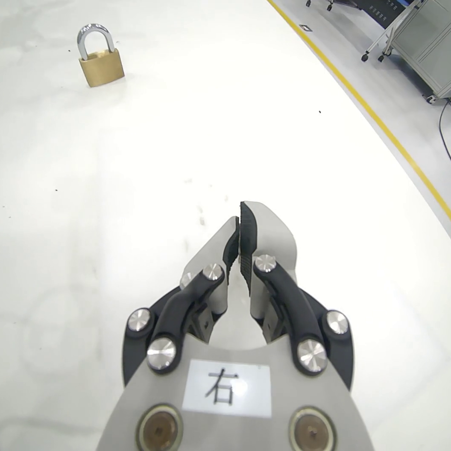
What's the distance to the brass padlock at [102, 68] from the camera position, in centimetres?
22.9

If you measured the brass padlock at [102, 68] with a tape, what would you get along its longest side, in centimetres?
6.3

